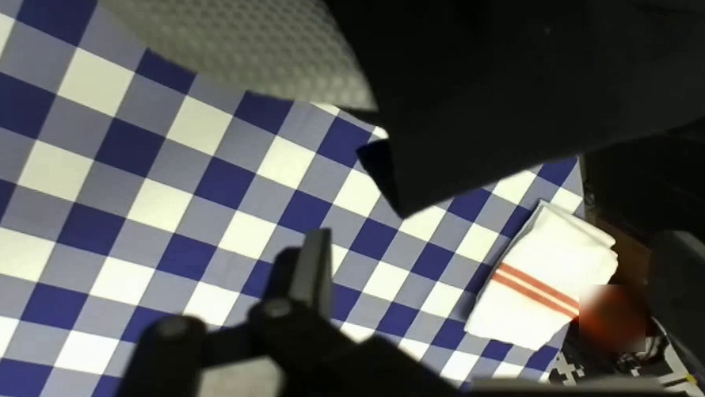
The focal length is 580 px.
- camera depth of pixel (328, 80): 6.2 in
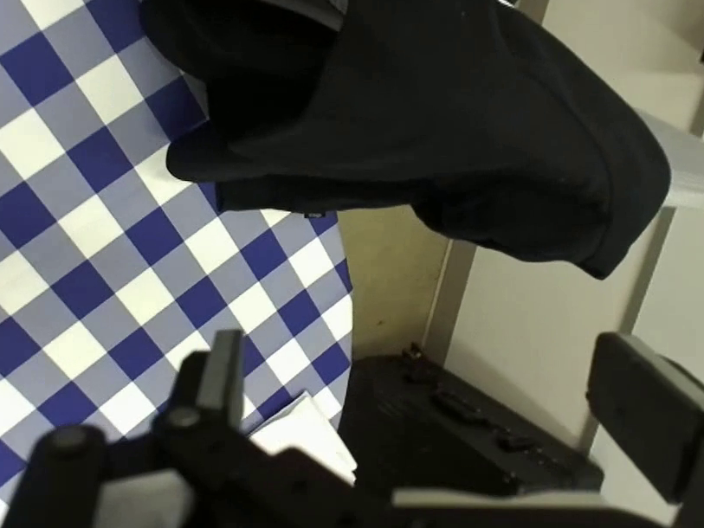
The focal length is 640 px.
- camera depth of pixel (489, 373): 77.8 in
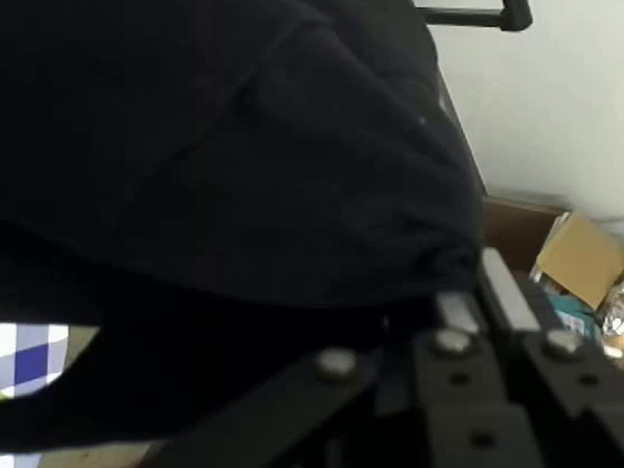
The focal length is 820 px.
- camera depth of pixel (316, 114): 6.0 in
